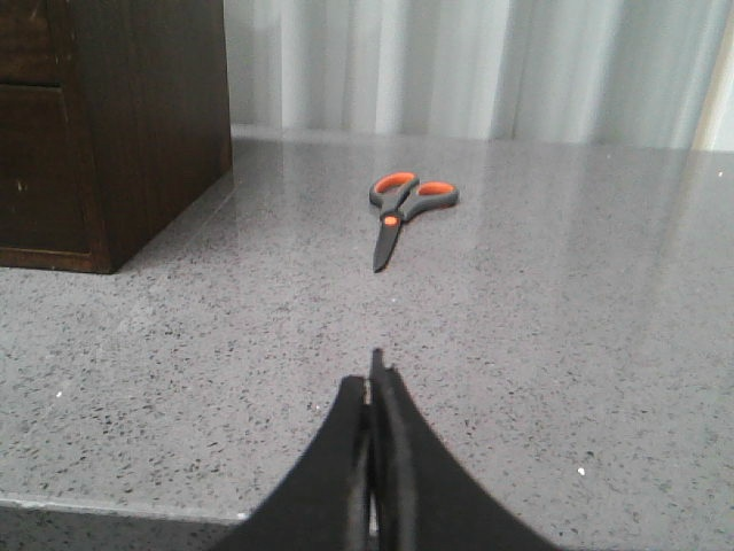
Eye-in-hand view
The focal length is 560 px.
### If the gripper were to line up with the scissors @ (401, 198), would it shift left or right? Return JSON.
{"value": "right"}

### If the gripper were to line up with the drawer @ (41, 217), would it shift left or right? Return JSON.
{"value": "left"}

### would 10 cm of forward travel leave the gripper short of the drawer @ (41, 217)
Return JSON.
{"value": true}

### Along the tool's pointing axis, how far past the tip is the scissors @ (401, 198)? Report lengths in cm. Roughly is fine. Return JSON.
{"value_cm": 38}

